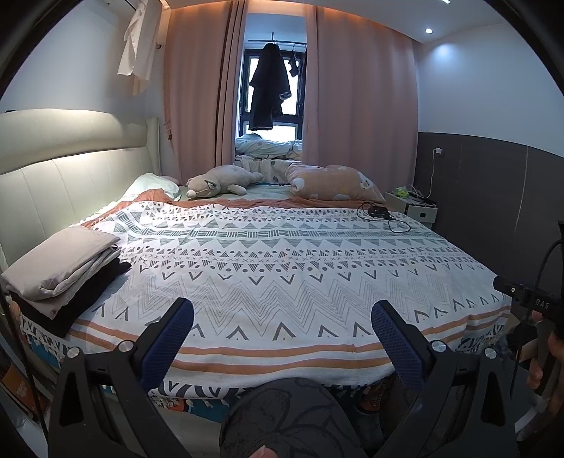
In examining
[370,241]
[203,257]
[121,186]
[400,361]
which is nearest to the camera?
[400,361]

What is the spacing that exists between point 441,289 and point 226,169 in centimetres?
141.6

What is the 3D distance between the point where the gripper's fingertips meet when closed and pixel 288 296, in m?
0.34

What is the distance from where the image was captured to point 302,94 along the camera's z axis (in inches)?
77.61

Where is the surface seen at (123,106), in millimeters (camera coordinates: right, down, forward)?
(-1137, -960, 1042)

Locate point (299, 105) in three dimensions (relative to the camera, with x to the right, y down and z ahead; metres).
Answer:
(0.236, -1.640, 2.297)

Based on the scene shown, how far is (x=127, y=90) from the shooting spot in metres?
1.03

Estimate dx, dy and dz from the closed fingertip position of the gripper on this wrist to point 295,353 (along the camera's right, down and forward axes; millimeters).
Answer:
(25, 146, 177)

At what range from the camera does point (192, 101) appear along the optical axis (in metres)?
1.43

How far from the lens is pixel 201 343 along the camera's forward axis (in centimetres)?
31.4

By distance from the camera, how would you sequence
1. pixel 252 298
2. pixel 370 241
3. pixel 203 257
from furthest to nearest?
pixel 370 241 → pixel 203 257 → pixel 252 298

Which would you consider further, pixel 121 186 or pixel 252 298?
pixel 121 186

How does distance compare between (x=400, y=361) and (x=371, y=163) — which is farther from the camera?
(x=371, y=163)

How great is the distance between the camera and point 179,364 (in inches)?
10.55

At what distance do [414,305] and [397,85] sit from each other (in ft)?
7.08

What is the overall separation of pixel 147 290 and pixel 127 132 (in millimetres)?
1322

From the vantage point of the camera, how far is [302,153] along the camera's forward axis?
1.75 meters

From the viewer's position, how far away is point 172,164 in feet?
5.37

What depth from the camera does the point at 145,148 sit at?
4.558 ft

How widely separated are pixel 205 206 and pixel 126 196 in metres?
0.58

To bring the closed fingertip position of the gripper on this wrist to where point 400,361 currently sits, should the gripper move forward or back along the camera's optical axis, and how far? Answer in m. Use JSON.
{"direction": "back", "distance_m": 0.058}

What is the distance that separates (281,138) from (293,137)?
0.16 metres

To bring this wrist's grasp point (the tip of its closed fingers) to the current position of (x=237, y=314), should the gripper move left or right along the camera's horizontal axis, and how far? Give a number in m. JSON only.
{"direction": "left", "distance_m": 0.082}

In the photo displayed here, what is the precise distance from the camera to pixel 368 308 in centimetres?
40.9

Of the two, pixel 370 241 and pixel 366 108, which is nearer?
pixel 370 241

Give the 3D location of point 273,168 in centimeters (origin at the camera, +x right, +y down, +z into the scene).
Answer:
(-5.7, -61.4, 183.3)

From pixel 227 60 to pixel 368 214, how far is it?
5.322 ft
